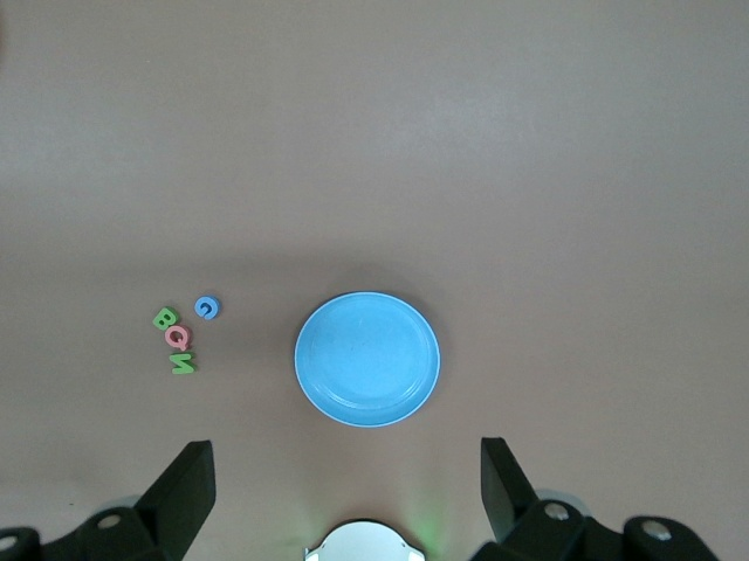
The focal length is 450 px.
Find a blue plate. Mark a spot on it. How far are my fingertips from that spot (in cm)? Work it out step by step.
Where the fingertips would meet: pixel (347, 447), depth ≈ 16.4 cm
Blue plate: pixel (368, 360), depth ≈ 63.5 cm
Ahead = object depth - fingertip depth = 63.5 - 16.4 = 47.1 cm
Right of the fingertips ≈ -0.2 cm
Down from the fingertips ≈ 5.0 cm
Straight-line distance = sqrt(ahead^2 + right^2 + down^2) = sqrt(47.1^2 + (-0.2)^2 + 5.0^2) = 47.4 cm
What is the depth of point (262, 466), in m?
0.683
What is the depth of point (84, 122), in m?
0.581
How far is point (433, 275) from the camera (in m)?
0.613
